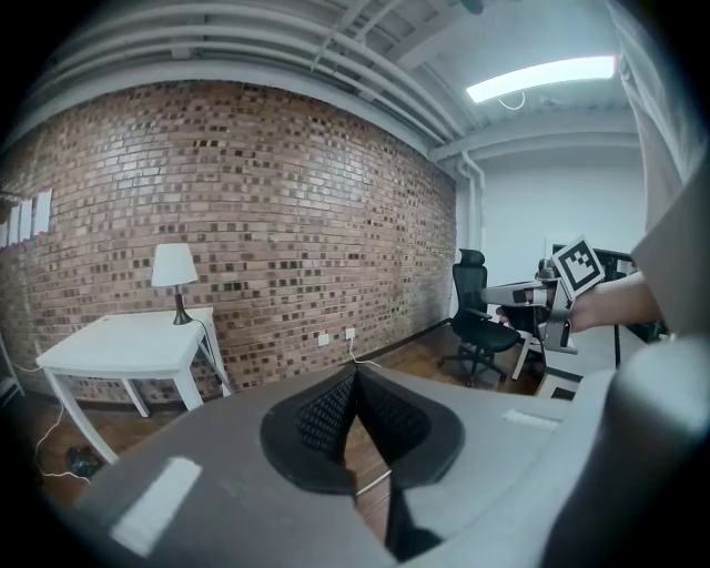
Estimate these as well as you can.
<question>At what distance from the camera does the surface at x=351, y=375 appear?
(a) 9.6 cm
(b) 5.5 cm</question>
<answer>a</answer>
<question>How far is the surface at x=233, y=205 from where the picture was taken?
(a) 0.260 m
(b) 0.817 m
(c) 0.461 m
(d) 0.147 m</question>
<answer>b</answer>
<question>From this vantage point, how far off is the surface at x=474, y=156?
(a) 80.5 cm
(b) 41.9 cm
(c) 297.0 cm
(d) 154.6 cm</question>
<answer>d</answer>
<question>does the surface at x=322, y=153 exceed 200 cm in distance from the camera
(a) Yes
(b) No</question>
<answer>b</answer>
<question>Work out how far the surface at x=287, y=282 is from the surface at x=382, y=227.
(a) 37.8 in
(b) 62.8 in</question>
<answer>a</answer>
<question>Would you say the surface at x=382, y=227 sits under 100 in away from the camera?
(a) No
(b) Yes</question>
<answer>b</answer>
